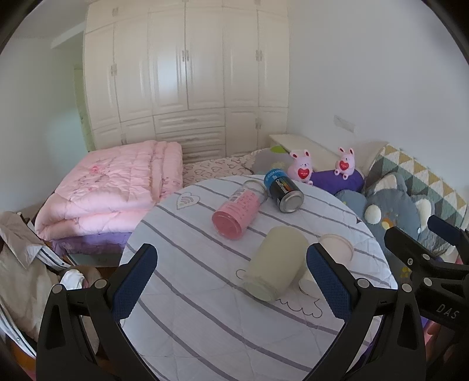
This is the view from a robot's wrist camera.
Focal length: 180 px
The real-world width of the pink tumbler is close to 64 millimeters.
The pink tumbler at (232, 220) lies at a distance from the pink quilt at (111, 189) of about 785 millimeters.
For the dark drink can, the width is 64 millimeters.
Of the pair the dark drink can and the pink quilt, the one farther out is the pink quilt.
